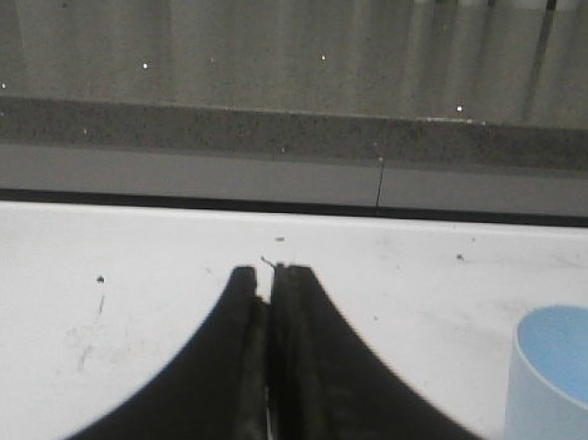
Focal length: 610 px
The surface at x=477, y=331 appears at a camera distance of 429 millimetres.
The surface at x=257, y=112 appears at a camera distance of 509 millimetres.
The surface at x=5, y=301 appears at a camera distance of 416 millimetres.
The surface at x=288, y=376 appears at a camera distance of 94 millimetres.
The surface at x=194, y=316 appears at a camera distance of 417 millimetres.
